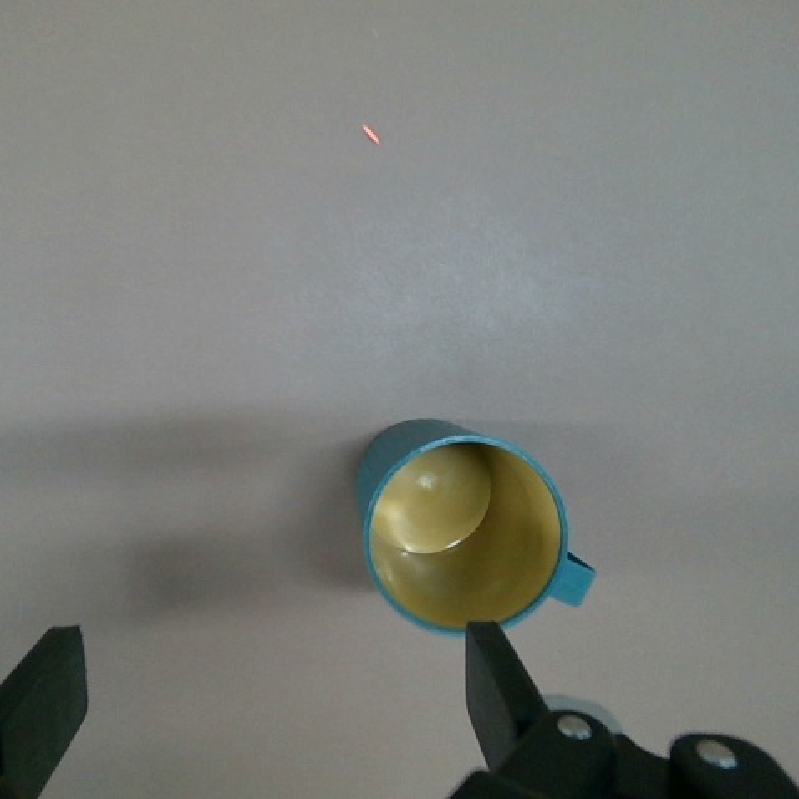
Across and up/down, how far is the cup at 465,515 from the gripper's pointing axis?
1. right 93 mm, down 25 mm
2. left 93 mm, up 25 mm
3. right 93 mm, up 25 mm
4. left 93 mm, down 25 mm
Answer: 1. right 93 mm, down 25 mm
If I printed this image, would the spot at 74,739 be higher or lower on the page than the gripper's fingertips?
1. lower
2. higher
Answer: 1. lower
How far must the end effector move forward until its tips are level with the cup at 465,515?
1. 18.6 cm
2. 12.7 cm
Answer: 1. 18.6 cm
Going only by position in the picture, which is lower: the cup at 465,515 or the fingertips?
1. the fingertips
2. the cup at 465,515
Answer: 1. the fingertips
